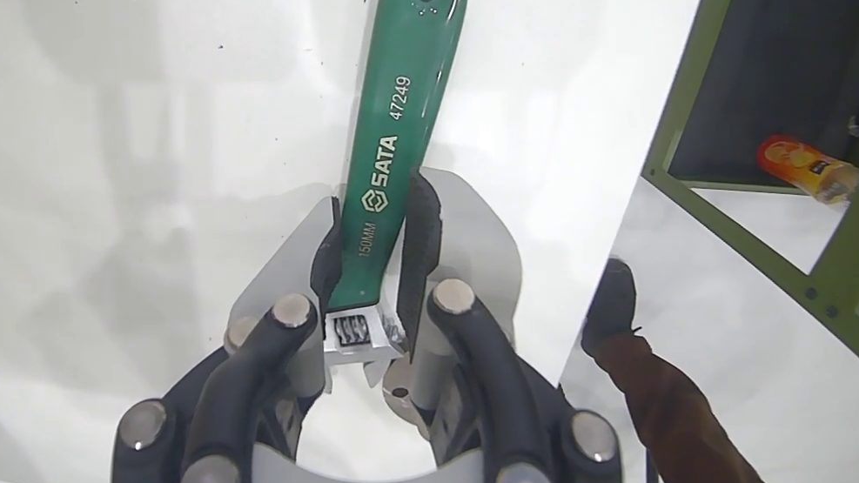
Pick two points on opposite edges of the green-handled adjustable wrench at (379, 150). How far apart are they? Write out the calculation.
Physical size ≈ 2.0 cm
Endpoints: (352, 145), (423, 158)
Apparent size = √((423 - 352)² + (158 - 145)²) = 72 px
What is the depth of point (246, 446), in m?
0.063
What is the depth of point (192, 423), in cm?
6.8
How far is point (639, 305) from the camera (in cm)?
91.0
